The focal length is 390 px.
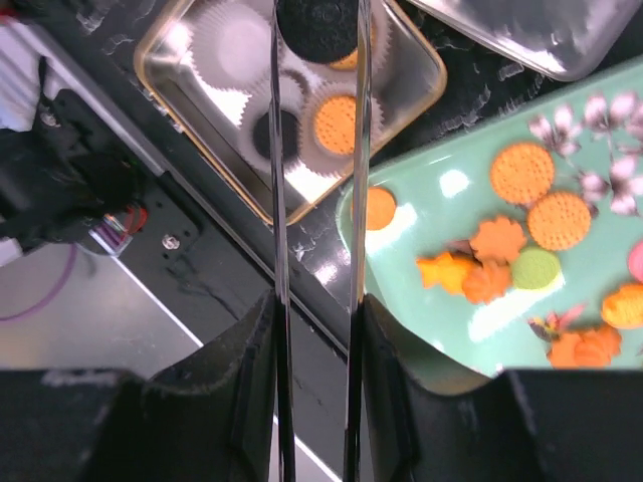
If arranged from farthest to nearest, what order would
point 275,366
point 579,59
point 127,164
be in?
point 127,164
point 579,59
point 275,366

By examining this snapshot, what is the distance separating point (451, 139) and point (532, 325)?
18.9 centimetres

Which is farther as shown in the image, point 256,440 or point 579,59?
point 579,59

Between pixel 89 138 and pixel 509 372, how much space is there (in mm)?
465

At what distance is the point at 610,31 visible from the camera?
284mm

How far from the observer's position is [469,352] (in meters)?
0.388

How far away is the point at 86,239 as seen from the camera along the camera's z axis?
1.476 feet

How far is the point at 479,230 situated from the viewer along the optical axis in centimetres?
33.7

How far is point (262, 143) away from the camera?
0.348 m

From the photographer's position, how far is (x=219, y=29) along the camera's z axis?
0.338 meters

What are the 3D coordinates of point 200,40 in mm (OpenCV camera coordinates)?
(-109, -178, 340)

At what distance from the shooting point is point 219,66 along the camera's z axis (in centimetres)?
35.1

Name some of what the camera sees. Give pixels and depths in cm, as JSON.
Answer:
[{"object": "round black cookie", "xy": [319, 28], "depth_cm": 19.4}, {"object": "mint-green tray", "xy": [442, 336], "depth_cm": 38.9}]

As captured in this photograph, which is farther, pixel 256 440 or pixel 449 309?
pixel 449 309

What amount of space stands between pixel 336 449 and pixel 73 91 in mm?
483

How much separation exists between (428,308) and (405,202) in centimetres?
10.8

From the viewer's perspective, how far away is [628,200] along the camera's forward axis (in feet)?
1.029

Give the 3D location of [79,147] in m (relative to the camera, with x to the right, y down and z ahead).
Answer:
(-0.256, -0.102, 0.405)
